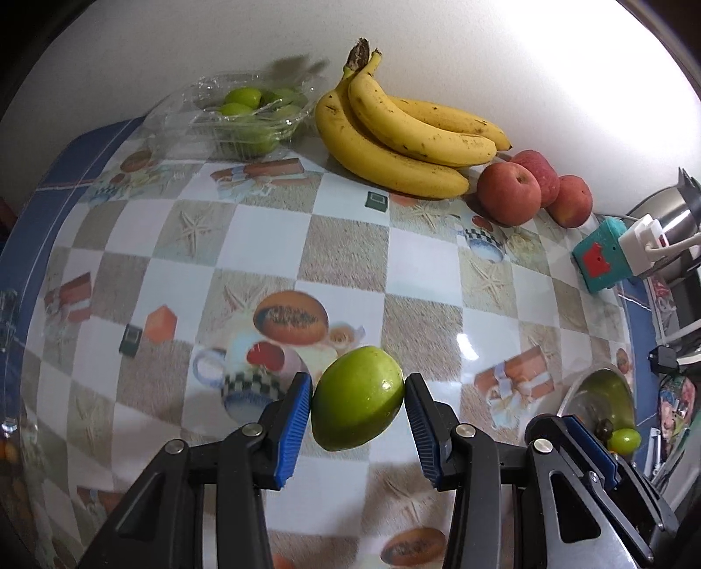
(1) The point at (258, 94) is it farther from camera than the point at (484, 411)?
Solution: yes
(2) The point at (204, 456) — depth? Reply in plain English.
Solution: Measured from the camera, the point at (204, 456) is 66mm away.
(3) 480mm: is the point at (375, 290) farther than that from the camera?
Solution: no
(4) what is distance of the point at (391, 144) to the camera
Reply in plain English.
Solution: The estimated depth of the point at (391, 144) from the camera is 213mm.
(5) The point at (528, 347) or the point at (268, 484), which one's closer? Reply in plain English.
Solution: Of the point at (268, 484) and the point at (528, 347), the camera is closer to the point at (268, 484).
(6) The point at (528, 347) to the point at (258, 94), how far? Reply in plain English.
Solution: The distance separating the point at (528, 347) and the point at (258, 94) is roughly 412mm.
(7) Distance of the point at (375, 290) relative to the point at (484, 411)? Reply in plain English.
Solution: The distance from the point at (484, 411) to the point at (375, 290) is 133mm.
